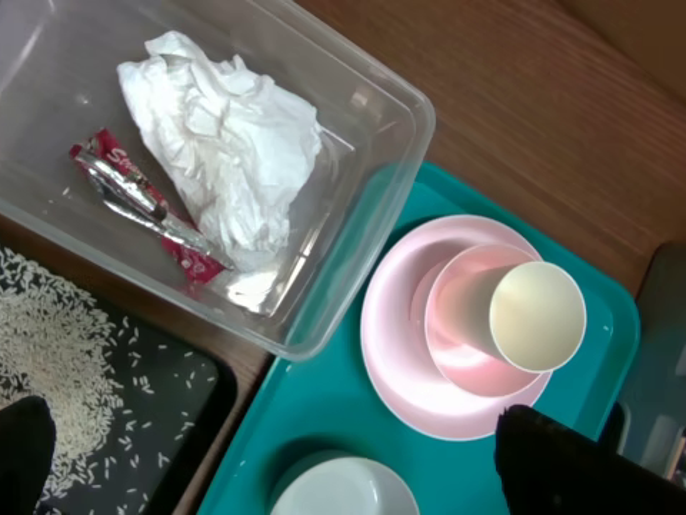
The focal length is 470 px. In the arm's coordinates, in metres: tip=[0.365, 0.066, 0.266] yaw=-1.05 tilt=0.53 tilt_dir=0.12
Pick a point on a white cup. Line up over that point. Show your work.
White cup: at (512, 312)
Where the gripper would land: (208, 325)
Offset right in the picture ≈ 0.213 m
Offset up in the picture ≈ 0.004 m
Picture right, in the arm's axes = (cos(yaw), sin(yaw)) = (cos(-1.05), sin(-1.05)) = (0.498, -0.867)
Picture up, in the arm's axes = (-sin(yaw), cos(yaw)) = (0.867, 0.498)
Move = offset right · picture right + offset up · picture up = 0.213 · (0.498, -0.867) + 0.004 · (0.867, 0.498) = (0.110, -0.183) m
Target = tip + move = (0.365, 0.066) + (0.110, -0.183) = (0.475, -0.117) m
Length of the move = √(0.110² + (-0.183)²) = 0.214 m
Lined up already (within 0.02 m)? 0.214 ≥ 0.02, so no
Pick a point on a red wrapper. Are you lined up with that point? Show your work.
Red wrapper: at (200, 266)
Where the gripper would land: (208, 325)
Offset right in the picture ≈ 0.000 m
Offset up in the picture ≈ 0.034 m
Picture right, in the arm's axes = (cos(yaw), sin(yaw)) = (cos(-1.05), sin(-1.05)) = (0.498, -0.867)
Picture up, in the arm's axes = (-sin(yaw), cos(yaw)) = (0.867, 0.498)
Move = offset right · picture right + offset up · picture up = 0.000 · (0.498, -0.867) + 0.034 · (0.867, 0.498) = (0.029, 0.017) m
Target = tip + move = (0.365, 0.066) + (0.029, 0.017) = (0.394, 0.083) m
Length of the move = √(0.029² + 0.017²) = 0.034 m
Lined up (within 0.02 m)? 0.034 ≥ 0.02, so no
